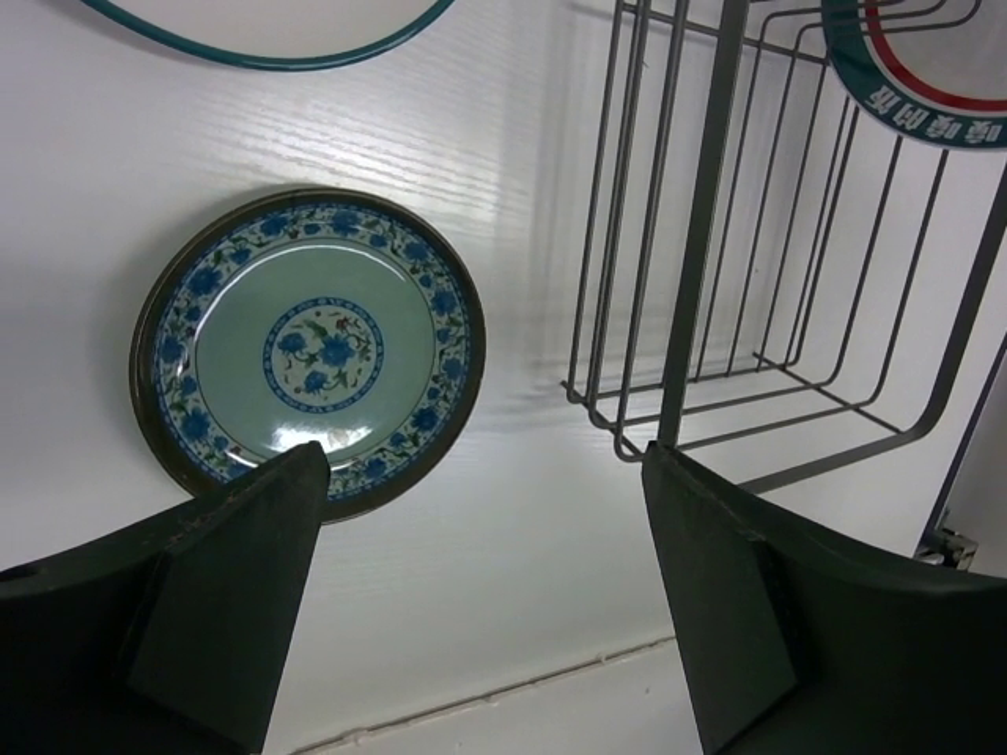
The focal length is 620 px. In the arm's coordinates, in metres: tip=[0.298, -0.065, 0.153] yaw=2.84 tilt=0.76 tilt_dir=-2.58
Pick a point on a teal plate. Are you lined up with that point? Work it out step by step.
Teal plate: pixel (307, 349)
Going straight down, the gripper lands at: (311, 331)
Offset right in the image ≈ -0.003 m
Offset up in the image ≈ -0.008 m
Image right, in the arm's axes = (cos(yaw), sin(yaw)) = (cos(2.84), sin(2.84)) = (-0.955, 0.297)
Image up, in the arm's axes = (-sin(yaw), cos(yaw)) = (-0.297, -0.955)
Move = offset right × image right + offset up × image up = -0.003 × (-0.955, 0.297) + (-0.008) × (-0.297, -0.955) = (0.005, 0.007) m
Goal = tip + move = (0.298, -0.065) + (0.005, 0.007) = (0.303, -0.058) m
Length of the move = √(0.005² + 0.007²) = 0.009 m
Lined up (within 0.02 m)? 0.009 < 0.02, so yes
